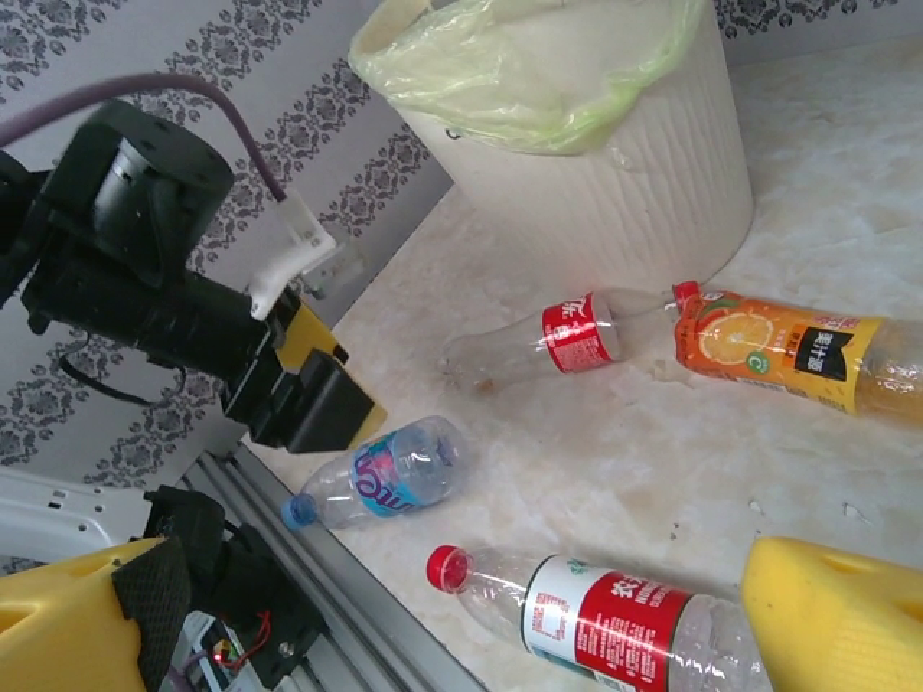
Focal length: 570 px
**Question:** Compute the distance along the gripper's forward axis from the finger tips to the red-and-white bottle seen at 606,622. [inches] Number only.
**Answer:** 5.7

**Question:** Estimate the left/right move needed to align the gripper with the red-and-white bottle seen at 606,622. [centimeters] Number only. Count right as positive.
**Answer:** +7.9

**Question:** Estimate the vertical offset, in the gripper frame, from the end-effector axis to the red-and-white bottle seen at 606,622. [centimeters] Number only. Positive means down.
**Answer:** +19.4

